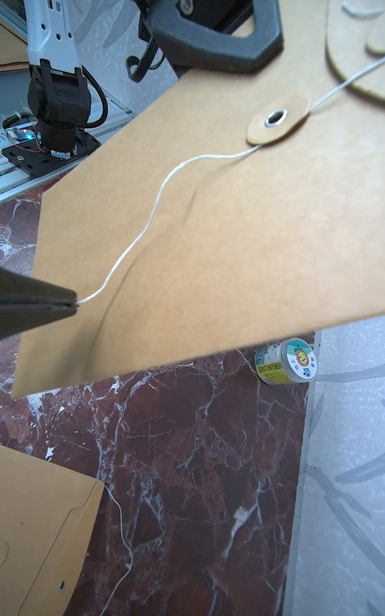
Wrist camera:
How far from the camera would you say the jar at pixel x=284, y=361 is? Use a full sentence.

The z-distance from the camera to the jar at pixel x=284, y=361 is 41.2 cm.

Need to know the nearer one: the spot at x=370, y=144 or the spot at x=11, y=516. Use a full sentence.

In this photo, of the spot at x=370, y=144 and the spot at x=11, y=516, the one closer to the camera is the spot at x=370, y=144.

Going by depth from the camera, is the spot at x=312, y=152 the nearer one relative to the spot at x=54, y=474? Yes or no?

yes

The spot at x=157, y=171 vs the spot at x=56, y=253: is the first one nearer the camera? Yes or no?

yes

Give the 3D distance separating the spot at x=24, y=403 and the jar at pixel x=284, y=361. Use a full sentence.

The actual distance between the spot at x=24, y=403 and the jar at pixel x=284, y=361 is close to 39.4 cm.

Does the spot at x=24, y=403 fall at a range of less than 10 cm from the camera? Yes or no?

no

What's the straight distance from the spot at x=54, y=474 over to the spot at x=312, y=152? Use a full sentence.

The direct distance between the spot at x=54, y=474 and the spot at x=312, y=152 works out to 39.3 cm.

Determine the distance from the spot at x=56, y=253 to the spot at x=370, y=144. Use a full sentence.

A straight line from the spot at x=56, y=253 to the spot at x=370, y=144 would be 16.5 cm long.

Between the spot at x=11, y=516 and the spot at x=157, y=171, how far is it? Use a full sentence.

The estimated distance from the spot at x=11, y=516 to the spot at x=157, y=171 is 38.4 cm.

